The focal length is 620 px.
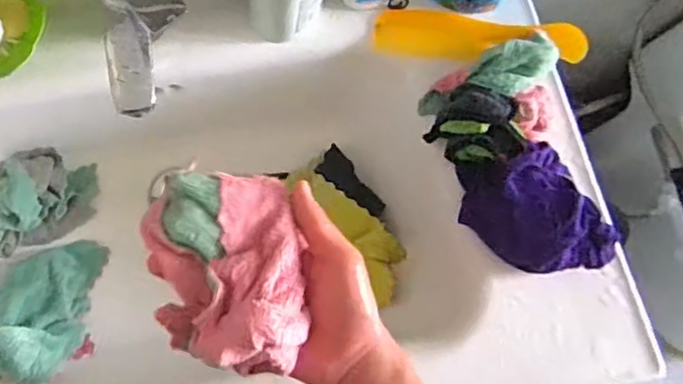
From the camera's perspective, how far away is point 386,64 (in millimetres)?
632

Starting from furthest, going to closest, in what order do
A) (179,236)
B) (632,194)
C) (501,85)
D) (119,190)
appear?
(632,194) > (119,190) > (501,85) > (179,236)

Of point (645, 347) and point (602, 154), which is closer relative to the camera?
point (645, 347)

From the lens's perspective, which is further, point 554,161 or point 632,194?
point 632,194

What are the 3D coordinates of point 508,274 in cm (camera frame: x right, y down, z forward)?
(14.2, 7.0, 58.8)

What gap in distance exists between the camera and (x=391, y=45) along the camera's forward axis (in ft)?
2.051

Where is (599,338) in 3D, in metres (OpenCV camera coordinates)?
(0.215, 0.121, 0.591)

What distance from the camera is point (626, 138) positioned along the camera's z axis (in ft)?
4.027

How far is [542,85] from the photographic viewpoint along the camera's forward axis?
0.605 m

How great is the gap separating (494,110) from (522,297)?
6.62 inches

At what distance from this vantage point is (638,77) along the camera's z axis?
1156 mm

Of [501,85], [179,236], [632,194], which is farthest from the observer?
[632,194]

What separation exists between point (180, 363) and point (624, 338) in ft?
1.307

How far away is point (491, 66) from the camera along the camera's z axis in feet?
1.904

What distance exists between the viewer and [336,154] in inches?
26.84

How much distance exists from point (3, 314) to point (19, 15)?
28.9 centimetres

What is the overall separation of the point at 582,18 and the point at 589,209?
505 millimetres

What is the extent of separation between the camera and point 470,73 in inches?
23.27

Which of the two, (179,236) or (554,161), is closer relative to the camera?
(179,236)

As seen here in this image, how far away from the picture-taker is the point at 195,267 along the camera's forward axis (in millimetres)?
421

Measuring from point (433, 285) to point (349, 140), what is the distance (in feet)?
0.590

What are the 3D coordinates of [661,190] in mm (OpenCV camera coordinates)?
(511, -10, 1110)

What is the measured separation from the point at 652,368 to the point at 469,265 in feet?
0.545
